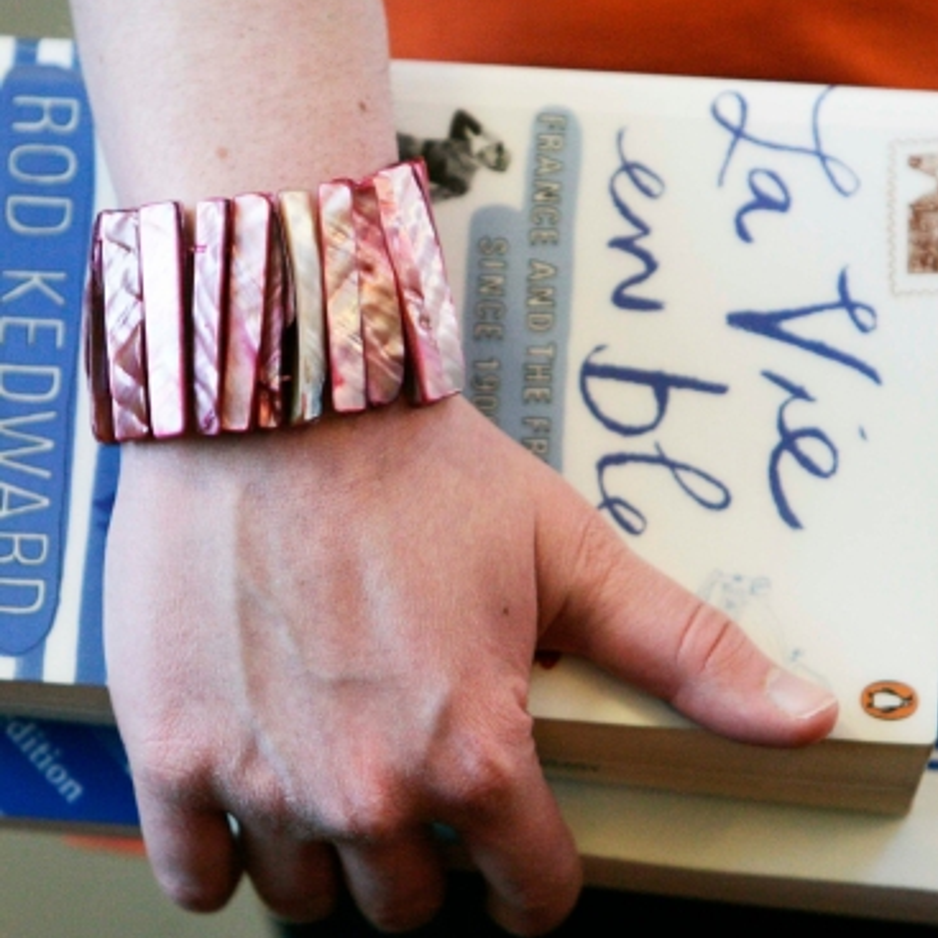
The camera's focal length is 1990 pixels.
Looking at this photo, what's the depth of the pink shell bead at pixel 420,279? Use mm.
The pink shell bead at pixel 420,279 is at a depth of 365 millimetres.
How far into the scene is point 650,361, counting from the camera? Use mm.
The depth of point 650,361 is 409 millimetres.
Give me the range from the camera to point 348,307. Use mm.
The camera sees point 348,307 at a depth of 357 millimetres.
At what distance from the camera does point 803,778 appear? Use mm.
Relative to the camera, point 803,778 sits at a depth of 416 millimetres.
Say how far the pink shell bead at pixel 420,279 is from point 650,361. Use mm.
The segment joining the pink shell bead at pixel 420,279 and point 650,361 has a length of 63 millimetres.
